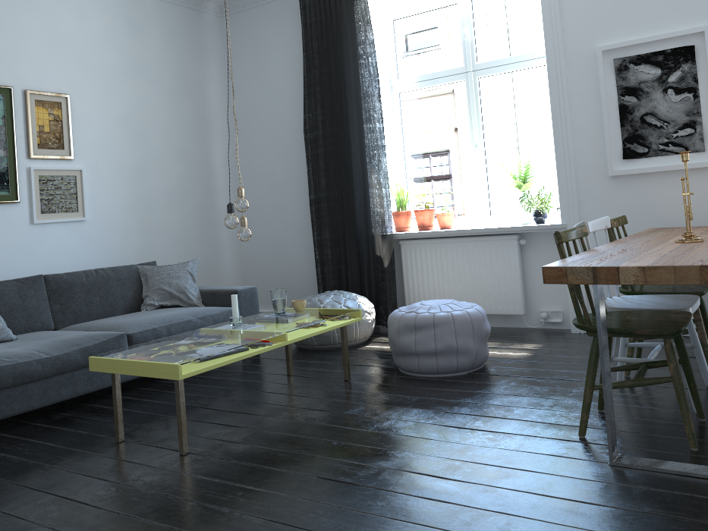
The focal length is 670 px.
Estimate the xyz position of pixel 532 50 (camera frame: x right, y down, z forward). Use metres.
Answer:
(1.43, -1.71, 5.20)

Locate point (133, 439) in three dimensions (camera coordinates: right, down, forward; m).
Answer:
(-1.02, 0.80, 3.19)

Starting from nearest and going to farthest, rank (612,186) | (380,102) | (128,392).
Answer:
(128,392) → (612,186) → (380,102)

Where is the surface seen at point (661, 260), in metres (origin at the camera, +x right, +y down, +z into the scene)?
(1.07, -0.02, 2.36)

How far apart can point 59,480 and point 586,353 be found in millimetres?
2965

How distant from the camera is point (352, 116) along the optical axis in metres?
5.44

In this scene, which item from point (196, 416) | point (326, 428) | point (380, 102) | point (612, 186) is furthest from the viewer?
point (380, 102)

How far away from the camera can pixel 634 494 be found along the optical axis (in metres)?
2.24

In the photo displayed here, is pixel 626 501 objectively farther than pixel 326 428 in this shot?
No

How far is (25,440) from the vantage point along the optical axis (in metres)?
3.31

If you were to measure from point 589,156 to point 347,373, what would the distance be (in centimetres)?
226

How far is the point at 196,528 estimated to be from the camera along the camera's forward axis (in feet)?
7.34

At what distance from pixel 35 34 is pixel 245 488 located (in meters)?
3.83

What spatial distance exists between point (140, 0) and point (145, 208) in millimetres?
1791

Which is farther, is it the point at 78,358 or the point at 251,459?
the point at 78,358

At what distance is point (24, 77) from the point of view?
4.64 m

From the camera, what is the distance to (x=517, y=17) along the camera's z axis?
5228 mm

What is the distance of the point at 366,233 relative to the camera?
5501mm

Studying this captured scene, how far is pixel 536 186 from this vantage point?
5.32m

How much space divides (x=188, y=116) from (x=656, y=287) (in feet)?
13.6

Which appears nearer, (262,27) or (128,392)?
(128,392)

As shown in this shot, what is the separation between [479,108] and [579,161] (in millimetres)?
1154

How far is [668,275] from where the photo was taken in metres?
2.20
